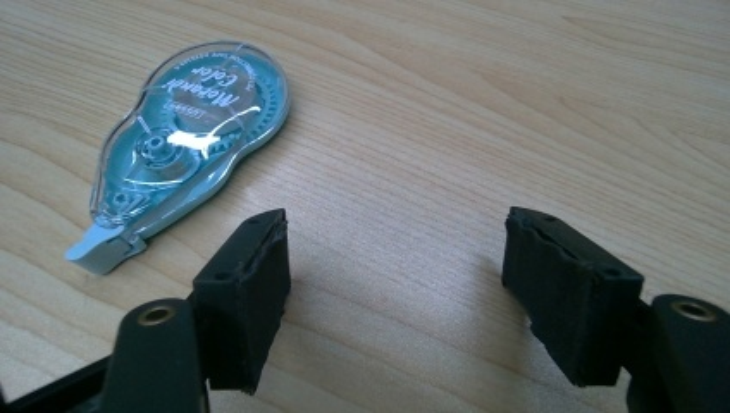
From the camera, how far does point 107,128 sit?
5.48 inches

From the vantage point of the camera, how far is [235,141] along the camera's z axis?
4.85 inches

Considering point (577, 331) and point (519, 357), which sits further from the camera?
point (519, 357)

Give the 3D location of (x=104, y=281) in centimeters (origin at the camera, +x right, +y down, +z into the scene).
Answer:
(-7.6, 2.2, 10.9)

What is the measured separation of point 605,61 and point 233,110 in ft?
0.504

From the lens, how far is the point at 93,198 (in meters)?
0.108

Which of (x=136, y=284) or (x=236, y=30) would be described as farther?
(x=236, y=30)

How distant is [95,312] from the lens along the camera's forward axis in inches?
4.09

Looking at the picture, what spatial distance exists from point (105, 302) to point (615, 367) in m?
0.124

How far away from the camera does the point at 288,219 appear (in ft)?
0.392

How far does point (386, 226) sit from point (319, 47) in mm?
92

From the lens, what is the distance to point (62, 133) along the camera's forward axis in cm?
13.8

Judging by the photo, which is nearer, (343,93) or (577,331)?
(577,331)

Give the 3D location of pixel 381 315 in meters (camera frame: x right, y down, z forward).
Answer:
(0.005, 0.030, 0.104)

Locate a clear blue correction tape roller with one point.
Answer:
(193, 129)

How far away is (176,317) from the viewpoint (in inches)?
2.39

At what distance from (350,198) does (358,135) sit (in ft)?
0.091

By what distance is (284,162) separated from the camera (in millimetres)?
131
